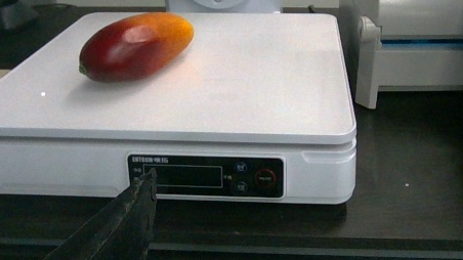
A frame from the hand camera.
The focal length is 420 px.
If the white-and-blue printer and the mango swapped places, on which side of the white-and-blue printer would the mango then be in the image, left or right? Format: JSON
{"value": "right"}
If the mango were knocked directly away from the white-and-blue printer, would it slide toward the right or left edge of the picture? Format: JSON
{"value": "left"}
